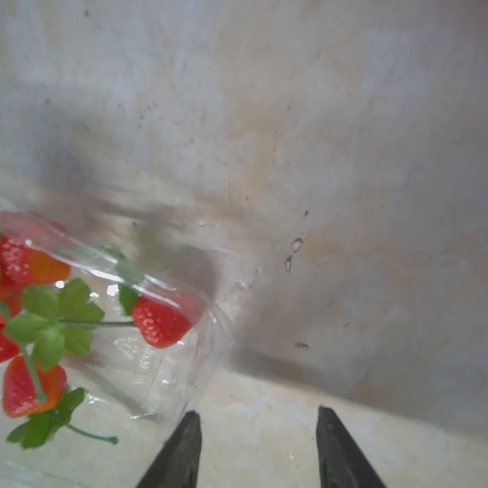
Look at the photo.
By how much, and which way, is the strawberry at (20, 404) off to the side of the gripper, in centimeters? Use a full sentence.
To line the gripper up with the strawberry at (20, 404), it needs to move 8.8cm left.
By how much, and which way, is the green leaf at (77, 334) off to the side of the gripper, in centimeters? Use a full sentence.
To line the gripper up with the green leaf at (77, 334), it needs to move 6.3cm left.
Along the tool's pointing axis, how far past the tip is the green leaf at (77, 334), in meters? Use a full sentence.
Only counting the approach direction, the green leaf at (77, 334) is forward of the fingertip plane by 0.008m.
